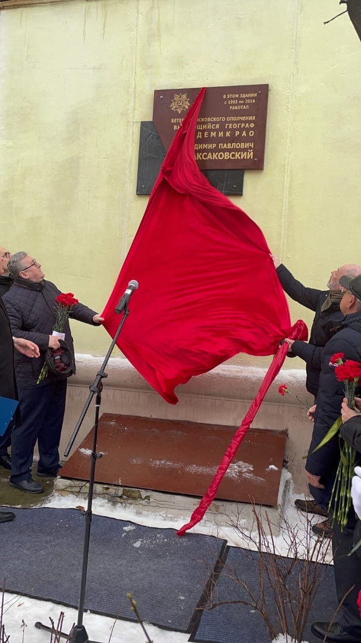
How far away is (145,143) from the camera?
18.5ft

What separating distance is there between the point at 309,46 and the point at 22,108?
2869mm

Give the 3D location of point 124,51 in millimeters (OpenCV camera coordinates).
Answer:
(-538, -2594, 5742)

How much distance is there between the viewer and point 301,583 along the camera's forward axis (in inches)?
105

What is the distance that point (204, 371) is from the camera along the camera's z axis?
471cm

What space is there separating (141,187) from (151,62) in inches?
47.2

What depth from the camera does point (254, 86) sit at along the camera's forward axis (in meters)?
5.31

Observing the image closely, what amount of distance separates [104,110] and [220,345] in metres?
2.74

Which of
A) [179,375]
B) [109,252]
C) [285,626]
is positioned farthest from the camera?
[109,252]

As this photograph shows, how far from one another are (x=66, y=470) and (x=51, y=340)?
1.05 metres

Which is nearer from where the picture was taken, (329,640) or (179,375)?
(329,640)

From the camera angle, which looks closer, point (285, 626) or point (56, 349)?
point (285, 626)

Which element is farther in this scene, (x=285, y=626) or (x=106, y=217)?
(x=106, y=217)

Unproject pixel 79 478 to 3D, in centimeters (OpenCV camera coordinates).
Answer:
(-78, 122, 465)

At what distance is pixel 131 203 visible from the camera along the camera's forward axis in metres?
5.71

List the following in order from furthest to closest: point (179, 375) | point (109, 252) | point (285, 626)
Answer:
point (109, 252), point (179, 375), point (285, 626)

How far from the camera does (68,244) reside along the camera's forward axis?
5.91 meters

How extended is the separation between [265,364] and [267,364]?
0.02 m

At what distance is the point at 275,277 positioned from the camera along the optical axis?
4.68 m

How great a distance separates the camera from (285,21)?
17.2 ft

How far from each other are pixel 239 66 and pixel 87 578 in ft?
14.4

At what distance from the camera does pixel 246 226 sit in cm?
466

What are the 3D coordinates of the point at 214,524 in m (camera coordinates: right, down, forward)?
(0.24, 1.45, 4.28)
